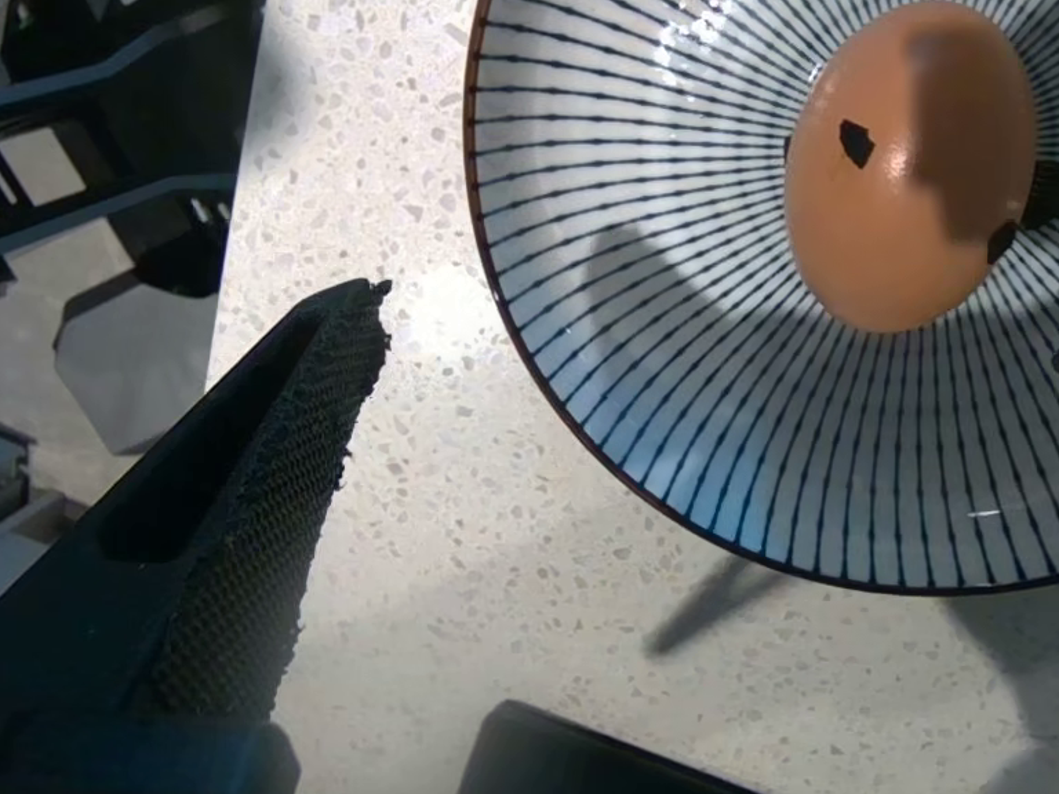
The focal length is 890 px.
Operator: Edge to edge, how wide is the pinkish-brown egg near (x=909, y=166)? I need it in mm.
Robot: 41 mm.
Operator: Can you measure the pinkish-brown egg near (x=909, y=166) to the striped plate near (x=607, y=447)? I need it in mm.
Robot: 86 mm.
